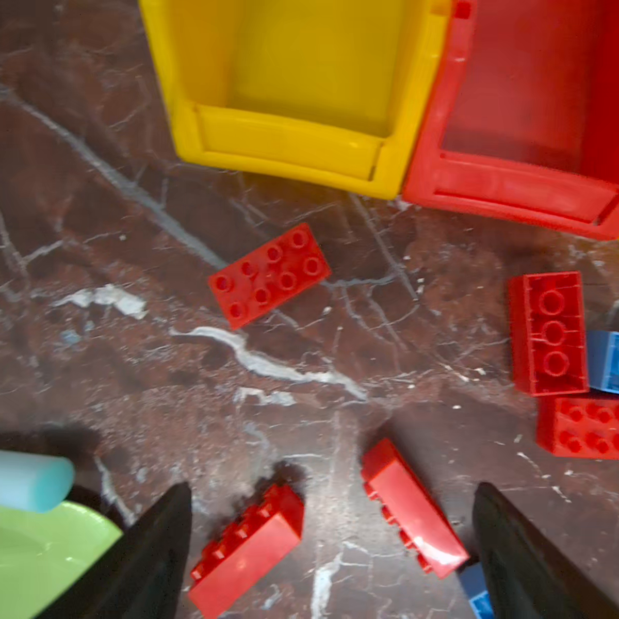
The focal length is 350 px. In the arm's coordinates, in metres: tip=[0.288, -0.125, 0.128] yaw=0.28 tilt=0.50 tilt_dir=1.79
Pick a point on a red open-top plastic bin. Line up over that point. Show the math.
Red open-top plastic bin: at (519, 187)
Where the gripper would land: (320, 404)
Gap right in the picture: about 0.100 m
Gap up in the picture: about 0.111 m
Picture right, in the arm's axes = (cos(yaw), sin(yaw)) = (cos(0.28), sin(0.28)) = (0.961, 0.276)
Picture up, in the arm's axes = (-sin(yaw), cos(yaw)) = (-0.276, 0.961)
Move = gap right * picture right + gap up * picture up = 0.100 * (0.961, 0.276) + 0.111 * (-0.276, 0.961) = (0.065, 0.134) m
Target = tip + move = (0.288, -0.125) + (0.065, 0.134) = (0.353, 0.009) m
Length of the move = sqrt(0.065^2 + 0.134^2) = 0.149 m
Lined up to begin with (within 0.02 m)? 0.149 >= 0.02, so no
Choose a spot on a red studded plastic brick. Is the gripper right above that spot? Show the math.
Red studded plastic brick: at (413, 506)
Where the gripper would land: (320, 404)
Gap right in the picture: about 0.049 m
Gap up in the picture: about -0.044 m
Picture right, in the arm's axes = (cos(yaw), sin(yaw)) = (cos(0.28), sin(0.28)) = (0.961, 0.276)
Picture up, in the arm's axes = (-sin(yaw), cos(yaw)) = (-0.276, 0.961)
Move = gap right * picture right + gap up * picture up = 0.049 * (0.961, 0.276) + (-0.044) * (-0.276, 0.961) = (0.059, -0.029) m
Target = tip + move = (0.288, -0.125) + (0.059, -0.029) = (0.347, -0.154) m
Length of the move = sqrt(0.059^2 + (-0.029)^2) = 0.066 m
Lined up (within 0.02 m)? 0.066 >= 0.02, so no
